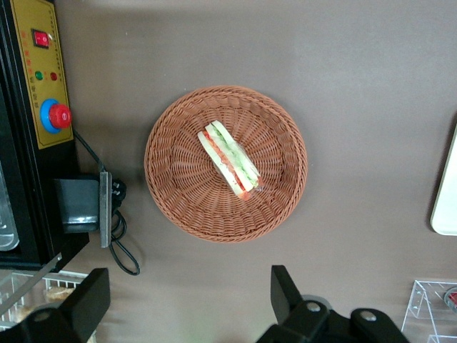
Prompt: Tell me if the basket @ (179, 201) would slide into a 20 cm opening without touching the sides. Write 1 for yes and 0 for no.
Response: 0

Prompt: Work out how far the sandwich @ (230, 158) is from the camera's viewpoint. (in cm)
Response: It's 45 cm away.

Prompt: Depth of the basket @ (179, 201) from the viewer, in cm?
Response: The basket @ (179, 201) sits about 55 cm away.

